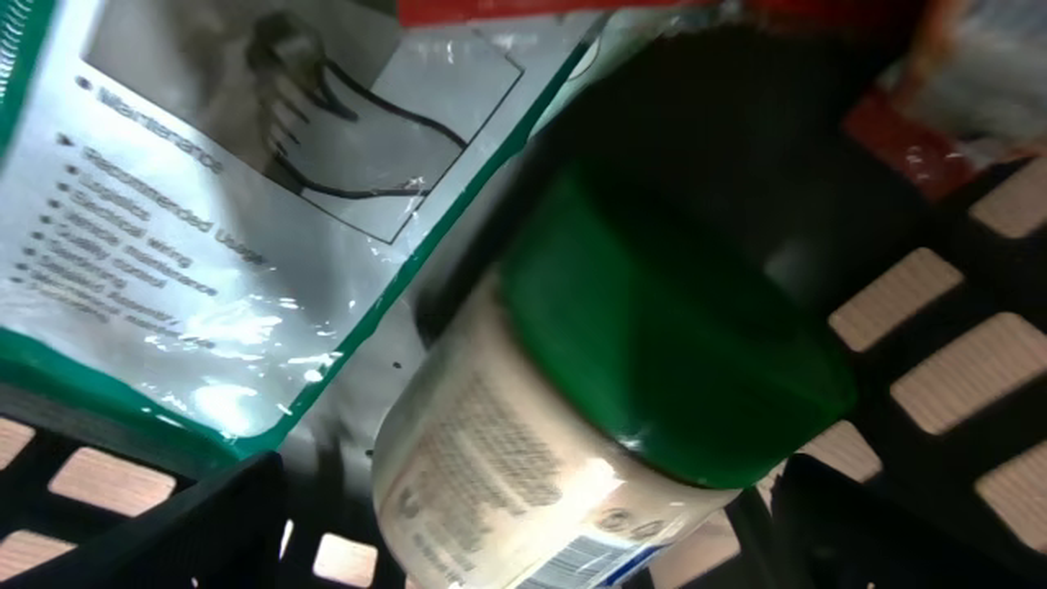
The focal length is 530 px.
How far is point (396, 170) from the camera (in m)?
0.09
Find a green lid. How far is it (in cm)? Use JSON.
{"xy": [671, 342], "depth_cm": 7.7}
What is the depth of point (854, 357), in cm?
11.6
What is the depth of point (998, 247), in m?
0.10
